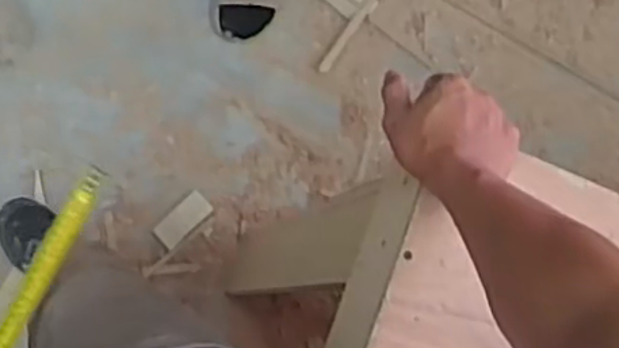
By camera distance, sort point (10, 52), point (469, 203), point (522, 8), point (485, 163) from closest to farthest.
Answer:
1. point (469, 203)
2. point (485, 163)
3. point (10, 52)
4. point (522, 8)

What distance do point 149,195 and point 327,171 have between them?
0.333 meters

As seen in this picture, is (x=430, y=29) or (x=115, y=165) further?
(x=430, y=29)

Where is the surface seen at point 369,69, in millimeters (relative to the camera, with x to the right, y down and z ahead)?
(104, -188, 1617)

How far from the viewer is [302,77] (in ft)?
5.269

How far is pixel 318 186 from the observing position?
1.608m

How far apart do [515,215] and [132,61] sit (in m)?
1.047

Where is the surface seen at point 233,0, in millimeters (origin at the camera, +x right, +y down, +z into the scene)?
(-138, -310, 1563)

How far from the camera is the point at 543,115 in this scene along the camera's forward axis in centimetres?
179.5

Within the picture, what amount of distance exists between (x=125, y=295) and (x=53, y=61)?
0.777 m

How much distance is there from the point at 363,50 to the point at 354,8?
0.087 meters

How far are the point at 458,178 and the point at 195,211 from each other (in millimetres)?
908

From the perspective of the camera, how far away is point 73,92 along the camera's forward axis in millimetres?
1484

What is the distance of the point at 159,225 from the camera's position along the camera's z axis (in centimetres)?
150.0

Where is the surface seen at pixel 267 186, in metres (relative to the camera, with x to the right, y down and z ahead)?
(-0.078, 0.022, 1.590)

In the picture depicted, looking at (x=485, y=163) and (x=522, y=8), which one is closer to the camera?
(x=485, y=163)

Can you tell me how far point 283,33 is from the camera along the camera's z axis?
159.1 cm

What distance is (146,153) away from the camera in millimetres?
1510

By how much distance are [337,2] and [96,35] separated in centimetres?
44.9

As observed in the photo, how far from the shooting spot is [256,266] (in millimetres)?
1519

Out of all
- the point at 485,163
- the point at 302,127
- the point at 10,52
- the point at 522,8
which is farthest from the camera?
the point at 522,8

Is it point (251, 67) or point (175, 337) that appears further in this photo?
point (251, 67)

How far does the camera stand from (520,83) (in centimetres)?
178.0
